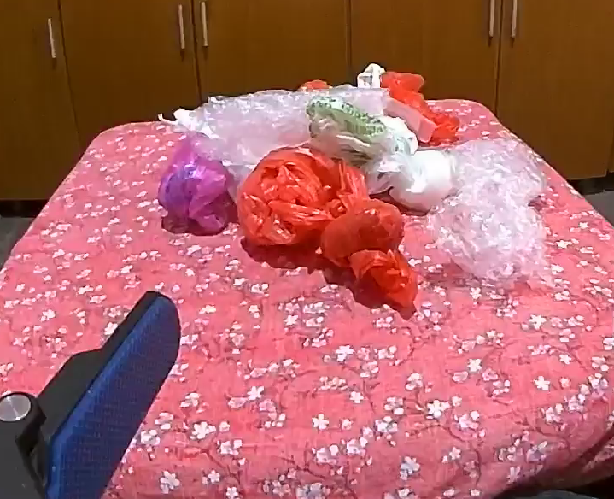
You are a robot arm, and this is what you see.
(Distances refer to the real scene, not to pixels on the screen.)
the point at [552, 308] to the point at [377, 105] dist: 248 mm.
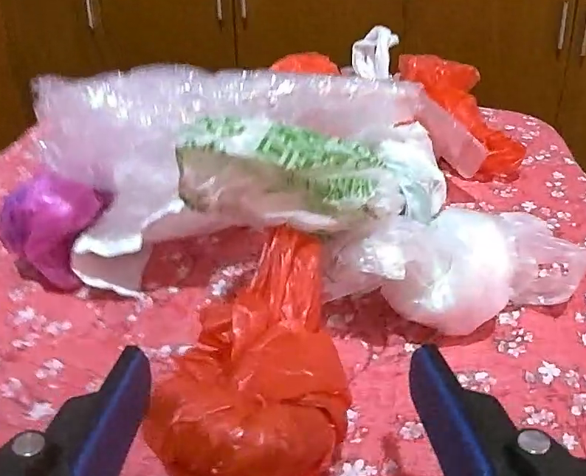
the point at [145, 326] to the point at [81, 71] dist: 1159 mm.
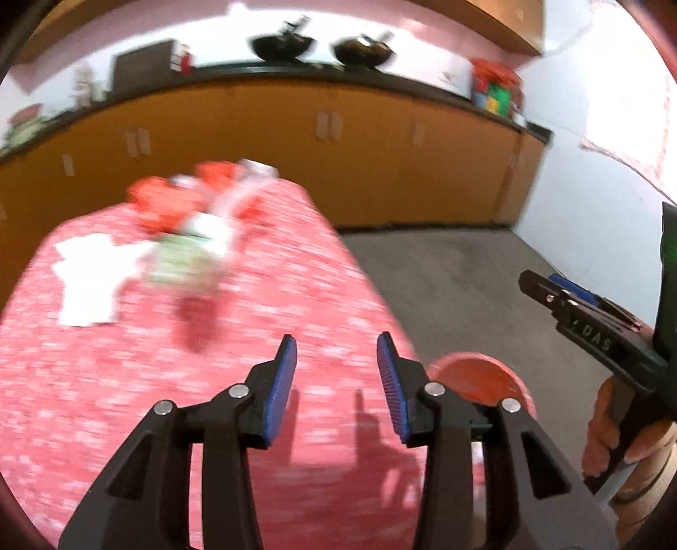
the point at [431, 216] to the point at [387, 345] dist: 1395 mm.
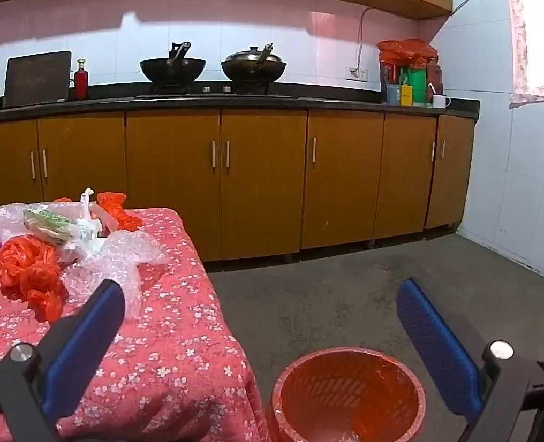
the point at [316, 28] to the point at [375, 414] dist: 1990 mm.
